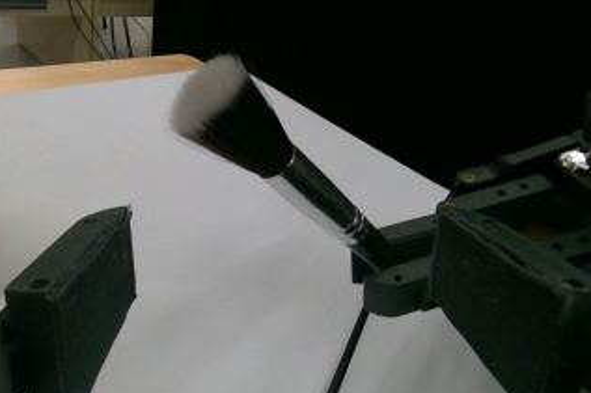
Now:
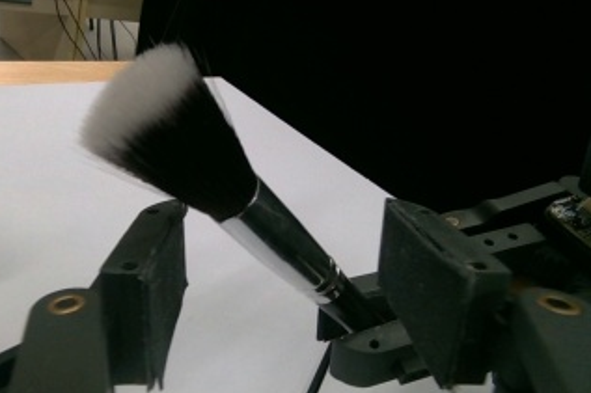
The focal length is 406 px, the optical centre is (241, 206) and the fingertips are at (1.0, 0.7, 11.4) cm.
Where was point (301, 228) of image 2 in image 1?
[330, 183]
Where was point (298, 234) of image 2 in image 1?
[328, 188]
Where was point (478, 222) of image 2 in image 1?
[492, 176]
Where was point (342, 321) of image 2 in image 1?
[370, 261]
